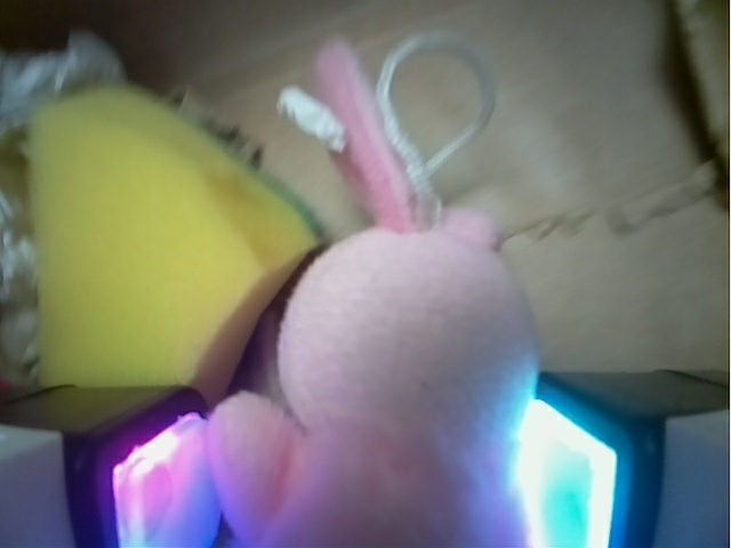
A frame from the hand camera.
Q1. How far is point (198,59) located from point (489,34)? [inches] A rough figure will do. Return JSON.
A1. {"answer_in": 3}

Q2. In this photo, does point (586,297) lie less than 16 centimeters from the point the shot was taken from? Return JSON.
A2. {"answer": true}

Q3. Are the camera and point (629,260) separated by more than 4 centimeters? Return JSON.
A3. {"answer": true}

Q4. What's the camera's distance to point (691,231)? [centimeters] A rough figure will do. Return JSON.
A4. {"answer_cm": 7}

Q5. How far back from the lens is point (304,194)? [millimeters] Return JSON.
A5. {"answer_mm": 89}

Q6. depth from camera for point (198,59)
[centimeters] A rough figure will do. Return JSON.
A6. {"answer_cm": 9}

